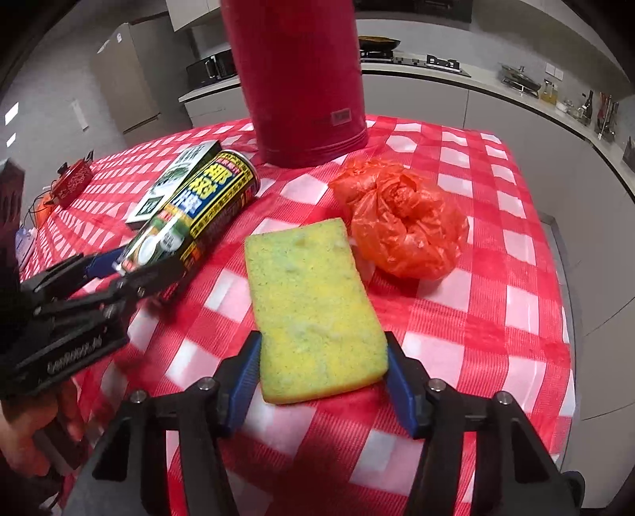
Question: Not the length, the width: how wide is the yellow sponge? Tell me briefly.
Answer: The yellow sponge: about 0.055 meters.

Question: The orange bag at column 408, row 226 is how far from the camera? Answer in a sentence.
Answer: It's 0.121 meters away.

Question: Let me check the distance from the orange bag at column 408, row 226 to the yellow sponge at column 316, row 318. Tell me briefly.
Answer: approx 0.067 meters

